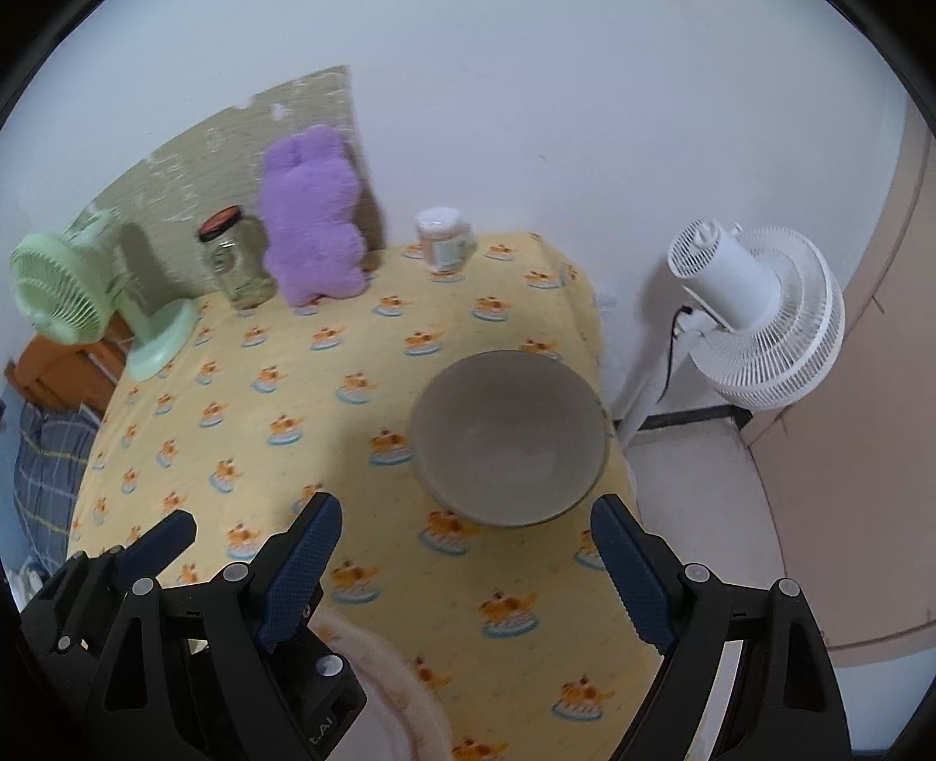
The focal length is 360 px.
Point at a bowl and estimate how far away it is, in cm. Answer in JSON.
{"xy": [508, 432], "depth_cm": 26.2}
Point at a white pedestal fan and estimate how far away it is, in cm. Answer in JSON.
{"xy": [761, 331], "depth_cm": 35.5}
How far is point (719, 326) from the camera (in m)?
0.415
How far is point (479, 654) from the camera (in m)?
0.203
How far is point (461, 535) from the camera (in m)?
0.254
